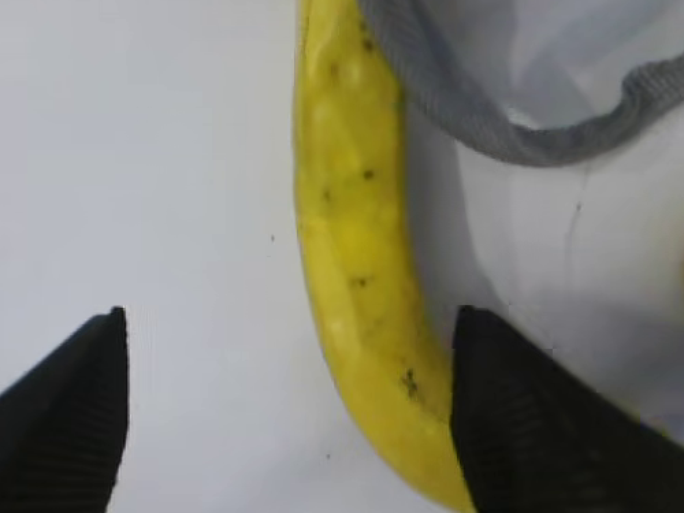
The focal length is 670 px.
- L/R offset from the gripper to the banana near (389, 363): right: 0.028 m
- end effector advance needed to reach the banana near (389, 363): 0.044 m
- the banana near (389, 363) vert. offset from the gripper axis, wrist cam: down: 0.035 m
